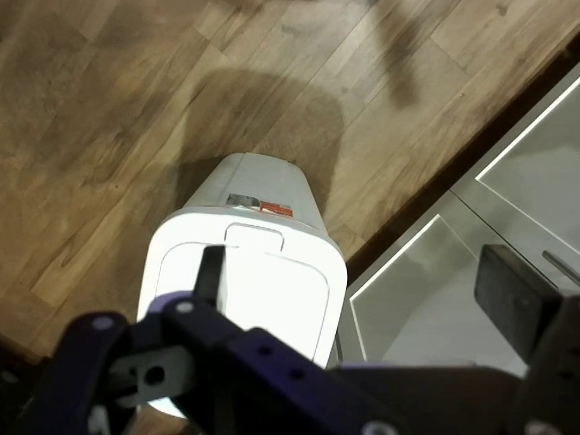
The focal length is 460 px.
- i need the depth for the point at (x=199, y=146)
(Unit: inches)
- 48.6 in
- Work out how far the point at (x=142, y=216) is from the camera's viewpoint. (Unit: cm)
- 130.4 cm
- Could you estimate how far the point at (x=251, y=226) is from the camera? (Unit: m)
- 0.677 m
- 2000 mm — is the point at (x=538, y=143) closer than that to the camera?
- yes
